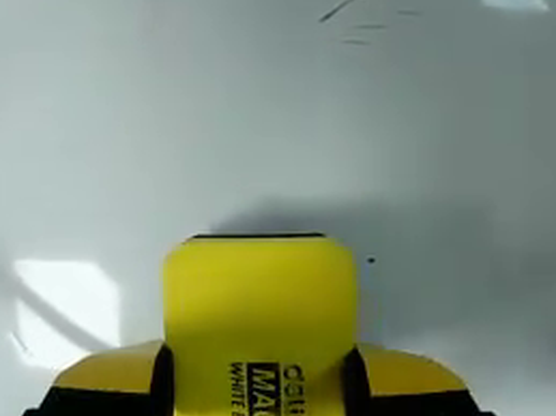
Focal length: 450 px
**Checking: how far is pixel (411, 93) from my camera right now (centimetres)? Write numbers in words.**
Fifteen centimetres

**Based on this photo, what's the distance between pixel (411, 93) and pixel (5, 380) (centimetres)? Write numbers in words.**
Nineteen centimetres

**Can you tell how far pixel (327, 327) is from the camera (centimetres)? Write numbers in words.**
Ten centimetres

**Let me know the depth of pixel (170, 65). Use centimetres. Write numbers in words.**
Fifteen centimetres

